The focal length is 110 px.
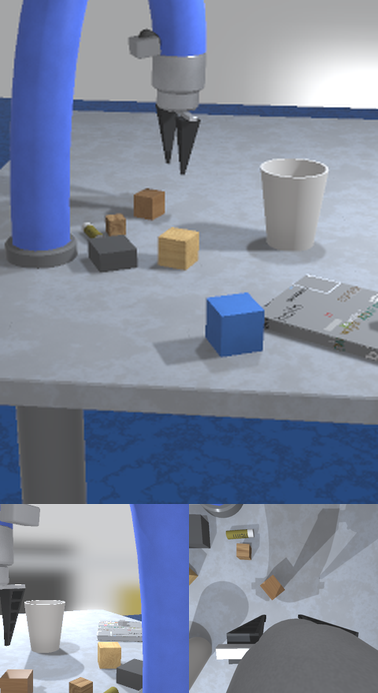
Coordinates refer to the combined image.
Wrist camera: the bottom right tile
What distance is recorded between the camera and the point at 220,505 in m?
0.17

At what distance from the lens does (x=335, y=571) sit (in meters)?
0.23

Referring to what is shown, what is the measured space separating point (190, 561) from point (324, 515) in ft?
0.91

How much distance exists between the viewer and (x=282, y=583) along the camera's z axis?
0.22 meters

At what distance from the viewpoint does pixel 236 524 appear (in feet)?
0.65

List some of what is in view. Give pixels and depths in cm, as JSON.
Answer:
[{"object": "battery", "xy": [239, 534], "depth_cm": 18.8}, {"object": "block", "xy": [272, 587], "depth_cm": 18.9}, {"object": "cube", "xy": [243, 551], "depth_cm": 18.5}]

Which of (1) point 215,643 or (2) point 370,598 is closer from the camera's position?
(1) point 215,643

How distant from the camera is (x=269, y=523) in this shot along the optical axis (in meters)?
0.20

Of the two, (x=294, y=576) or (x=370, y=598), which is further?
(x=370, y=598)

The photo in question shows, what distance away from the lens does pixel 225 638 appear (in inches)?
8.77

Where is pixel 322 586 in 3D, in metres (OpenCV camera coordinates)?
(0.080, -0.026, 0.234)

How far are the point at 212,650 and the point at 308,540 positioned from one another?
0.31 metres

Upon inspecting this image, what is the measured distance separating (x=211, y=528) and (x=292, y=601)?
0.21 meters

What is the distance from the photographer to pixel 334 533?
223mm

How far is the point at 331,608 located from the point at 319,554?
0.377 feet

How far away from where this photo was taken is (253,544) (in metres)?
0.21

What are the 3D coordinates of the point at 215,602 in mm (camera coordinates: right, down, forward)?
(-144, 9, 211)
